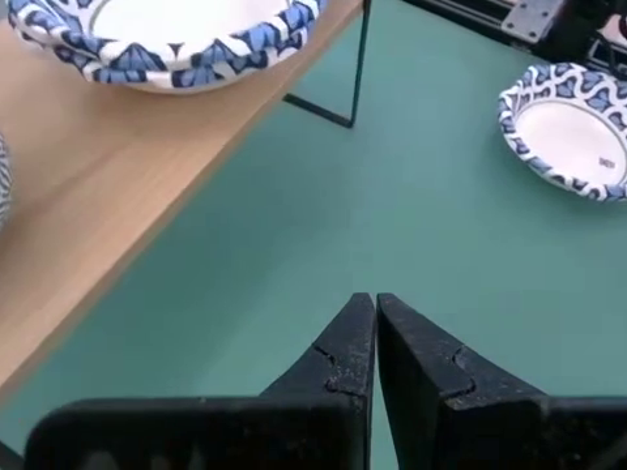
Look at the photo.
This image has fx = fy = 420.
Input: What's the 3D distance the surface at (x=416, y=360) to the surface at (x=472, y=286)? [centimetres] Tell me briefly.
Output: approx 34 centimeters
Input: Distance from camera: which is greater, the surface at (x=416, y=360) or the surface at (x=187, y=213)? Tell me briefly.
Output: The surface at (x=187, y=213), by depth.
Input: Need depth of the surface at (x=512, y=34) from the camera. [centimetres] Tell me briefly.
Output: 55 centimeters or so.
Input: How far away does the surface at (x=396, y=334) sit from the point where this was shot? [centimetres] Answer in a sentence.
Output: I'd say 8 centimeters.
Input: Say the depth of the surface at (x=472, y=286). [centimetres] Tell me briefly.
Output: 38 centimeters.
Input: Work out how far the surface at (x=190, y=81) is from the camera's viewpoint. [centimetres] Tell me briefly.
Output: Roughly 23 centimeters from the viewpoint.
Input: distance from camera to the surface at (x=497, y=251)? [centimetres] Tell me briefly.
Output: Depth: 40 centimeters.
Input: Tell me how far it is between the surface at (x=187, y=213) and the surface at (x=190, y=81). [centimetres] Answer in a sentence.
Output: That's roughly 21 centimeters.
